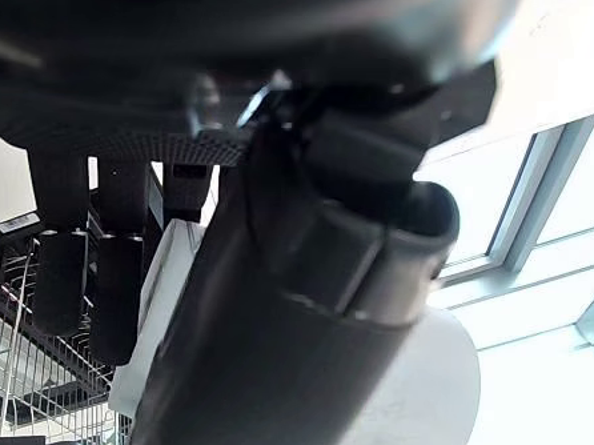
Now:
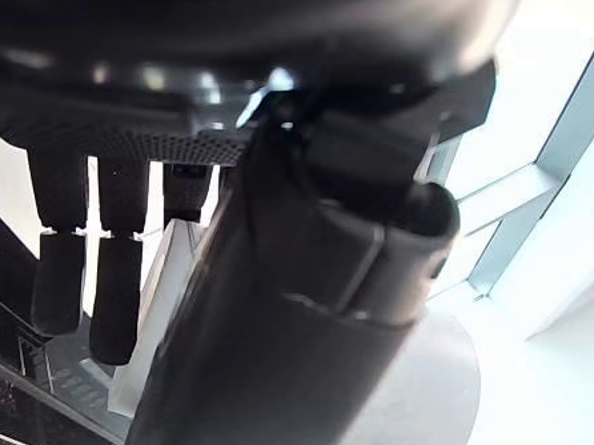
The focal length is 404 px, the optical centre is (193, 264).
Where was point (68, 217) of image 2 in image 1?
on the gripper
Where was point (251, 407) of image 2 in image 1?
on the gripper
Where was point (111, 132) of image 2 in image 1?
on the gripper
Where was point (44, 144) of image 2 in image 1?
on the gripper
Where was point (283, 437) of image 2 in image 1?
on the gripper
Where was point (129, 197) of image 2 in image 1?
on the gripper
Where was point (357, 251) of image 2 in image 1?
on the gripper
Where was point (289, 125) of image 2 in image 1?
on the gripper
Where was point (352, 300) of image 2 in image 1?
on the gripper
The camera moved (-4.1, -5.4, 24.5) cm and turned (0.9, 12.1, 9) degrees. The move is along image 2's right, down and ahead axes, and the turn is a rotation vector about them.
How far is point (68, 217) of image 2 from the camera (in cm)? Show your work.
Match in image 1: it moves with the camera, so can't triangulate
Depth by eye ≈ 14.8 cm
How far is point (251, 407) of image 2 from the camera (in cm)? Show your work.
Match in image 1: it moves with the camera, so can't triangulate
Depth by eye ≈ 6.8 cm
